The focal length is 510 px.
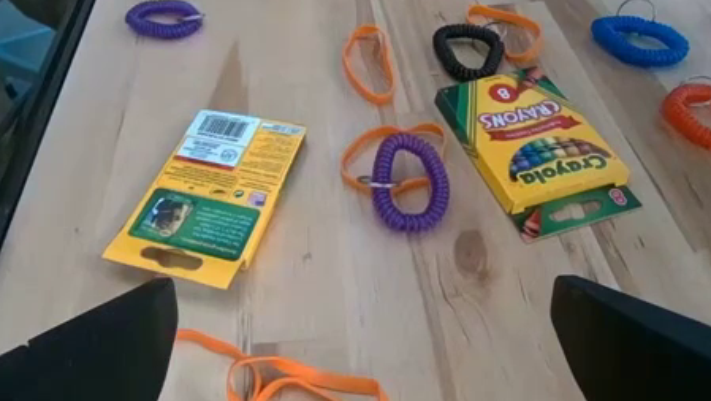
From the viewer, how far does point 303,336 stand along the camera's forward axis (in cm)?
23.6

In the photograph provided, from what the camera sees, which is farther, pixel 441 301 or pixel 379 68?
pixel 379 68

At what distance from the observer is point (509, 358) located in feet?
0.752

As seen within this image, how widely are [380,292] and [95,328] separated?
18.4cm

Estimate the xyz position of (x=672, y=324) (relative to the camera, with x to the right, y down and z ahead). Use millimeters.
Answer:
(50, 20, 83)

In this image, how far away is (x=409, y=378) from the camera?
0.224m

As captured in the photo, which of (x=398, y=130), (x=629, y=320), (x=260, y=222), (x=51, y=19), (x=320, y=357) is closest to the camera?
(x=629, y=320)

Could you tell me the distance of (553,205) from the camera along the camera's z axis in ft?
0.912

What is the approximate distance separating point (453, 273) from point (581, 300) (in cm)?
15.8

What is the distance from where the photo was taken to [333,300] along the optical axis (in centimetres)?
24.7

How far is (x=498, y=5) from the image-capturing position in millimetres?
402

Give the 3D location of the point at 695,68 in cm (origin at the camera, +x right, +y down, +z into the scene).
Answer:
(22.6, -8.7, 35.1)

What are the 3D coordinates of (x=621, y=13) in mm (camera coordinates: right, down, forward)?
(198, -140, 392)

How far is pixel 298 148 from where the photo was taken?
29.8 cm

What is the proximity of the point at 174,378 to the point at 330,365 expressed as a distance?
7.0 cm

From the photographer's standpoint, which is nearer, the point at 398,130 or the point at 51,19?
the point at 398,130

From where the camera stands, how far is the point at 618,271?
25.6cm

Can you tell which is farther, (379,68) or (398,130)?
(379,68)

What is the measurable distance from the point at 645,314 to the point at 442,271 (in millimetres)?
170

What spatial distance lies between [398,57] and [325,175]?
0.387 feet

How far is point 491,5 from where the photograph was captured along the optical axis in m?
0.401

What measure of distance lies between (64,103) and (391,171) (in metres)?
0.230

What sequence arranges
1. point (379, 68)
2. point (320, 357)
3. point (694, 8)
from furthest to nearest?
point (694, 8), point (379, 68), point (320, 357)
